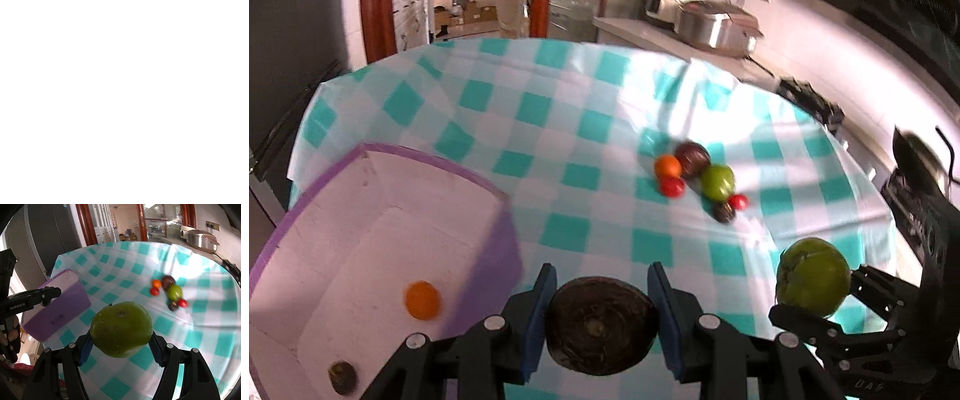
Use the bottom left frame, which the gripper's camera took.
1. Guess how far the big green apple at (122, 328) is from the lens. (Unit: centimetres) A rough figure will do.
7 cm
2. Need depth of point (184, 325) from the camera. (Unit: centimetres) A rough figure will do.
23 cm
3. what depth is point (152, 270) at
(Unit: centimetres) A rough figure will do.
41 cm
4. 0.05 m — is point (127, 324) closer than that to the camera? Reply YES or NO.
NO
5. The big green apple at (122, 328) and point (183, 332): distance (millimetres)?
242 mm
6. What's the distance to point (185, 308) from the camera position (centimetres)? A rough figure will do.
26 cm
